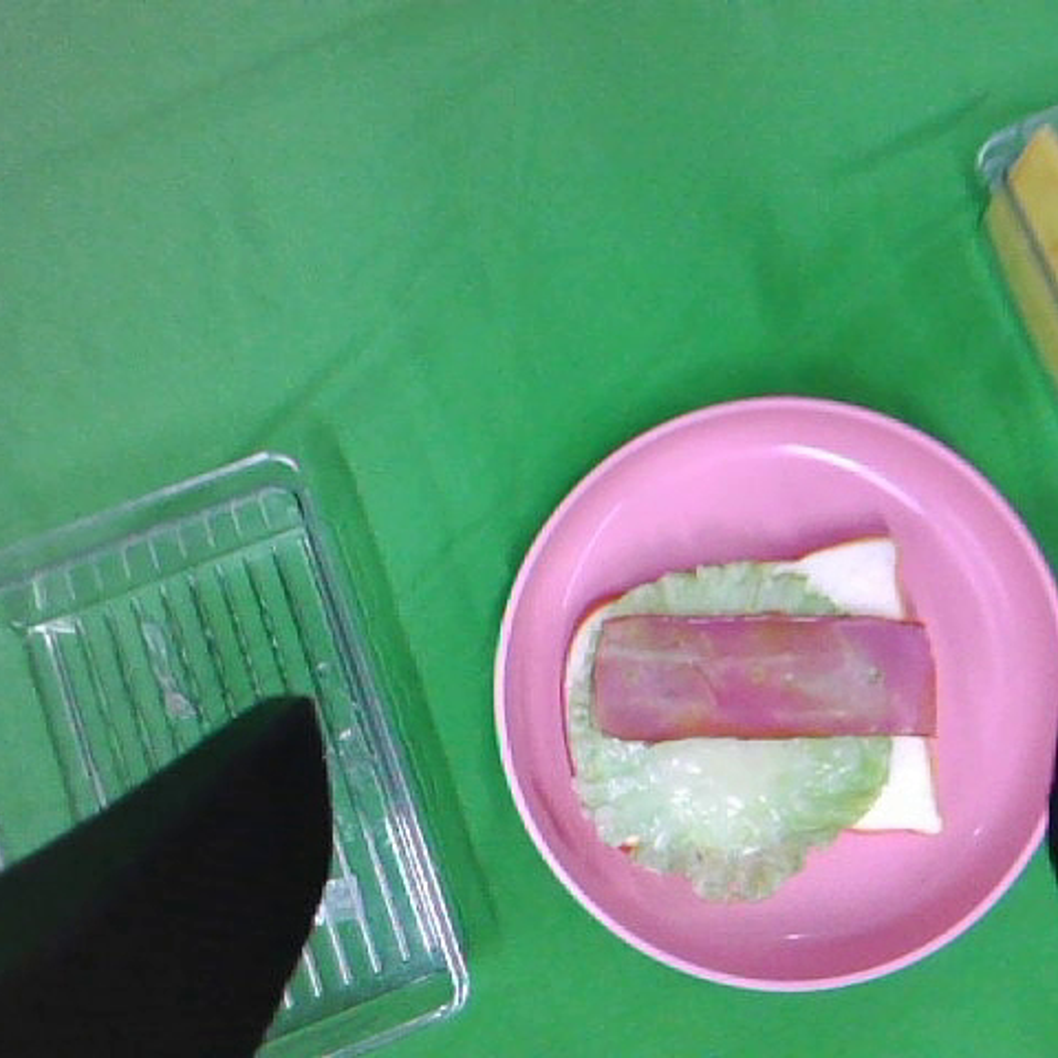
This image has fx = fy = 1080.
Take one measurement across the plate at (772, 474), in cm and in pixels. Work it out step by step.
True span ≈ 20.8 cm
Edges: (722, 981), (836, 403)
Apparent span = √((836 − 722)² + (981 − 403)²) = 589 px
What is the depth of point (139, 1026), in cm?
8.1
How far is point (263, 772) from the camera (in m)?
0.101
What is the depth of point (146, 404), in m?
0.431
